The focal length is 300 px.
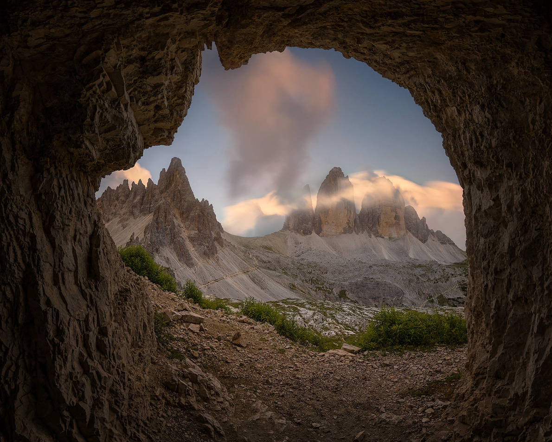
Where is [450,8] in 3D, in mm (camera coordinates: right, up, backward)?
(2832, 3454, -4806)

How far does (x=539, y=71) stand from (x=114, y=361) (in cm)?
851

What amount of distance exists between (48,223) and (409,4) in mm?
7050

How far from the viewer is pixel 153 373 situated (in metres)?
7.02

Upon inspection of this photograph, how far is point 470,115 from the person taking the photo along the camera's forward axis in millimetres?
5592

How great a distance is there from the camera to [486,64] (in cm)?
507

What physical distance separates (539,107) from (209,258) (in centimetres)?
4138

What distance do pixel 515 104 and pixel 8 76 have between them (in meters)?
8.08

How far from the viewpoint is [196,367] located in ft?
27.1

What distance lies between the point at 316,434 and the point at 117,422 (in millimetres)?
4273

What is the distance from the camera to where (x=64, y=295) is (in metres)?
4.85

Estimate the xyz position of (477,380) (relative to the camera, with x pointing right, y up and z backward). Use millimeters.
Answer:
(3823, -3024, -5742)

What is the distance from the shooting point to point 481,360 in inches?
224

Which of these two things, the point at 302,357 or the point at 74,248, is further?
the point at 302,357

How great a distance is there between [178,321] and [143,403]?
15.5 ft

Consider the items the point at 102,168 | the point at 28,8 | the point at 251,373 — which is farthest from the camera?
the point at 251,373

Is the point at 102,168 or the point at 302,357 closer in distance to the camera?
the point at 102,168

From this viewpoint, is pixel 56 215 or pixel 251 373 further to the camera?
pixel 251 373

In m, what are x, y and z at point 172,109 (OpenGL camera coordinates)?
(-2.54, 2.72, -7.24)

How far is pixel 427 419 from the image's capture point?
6.60 m

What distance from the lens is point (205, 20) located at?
5209 mm

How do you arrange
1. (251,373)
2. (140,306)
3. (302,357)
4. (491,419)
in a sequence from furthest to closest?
(302,357) > (251,373) > (140,306) > (491,419)

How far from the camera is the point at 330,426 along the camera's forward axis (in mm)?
7217
